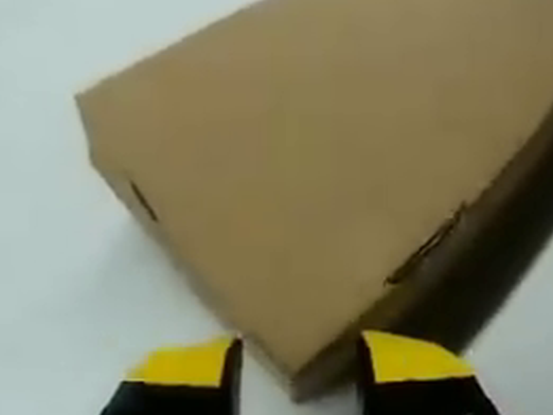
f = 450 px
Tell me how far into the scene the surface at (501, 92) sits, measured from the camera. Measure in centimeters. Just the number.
17.3
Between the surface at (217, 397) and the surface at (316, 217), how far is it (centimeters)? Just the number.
7.5
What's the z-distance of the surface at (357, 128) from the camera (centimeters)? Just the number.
16.8
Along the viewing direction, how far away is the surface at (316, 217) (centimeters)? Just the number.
14.8
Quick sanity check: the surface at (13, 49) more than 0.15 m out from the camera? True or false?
true
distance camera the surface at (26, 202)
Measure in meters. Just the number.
0.275
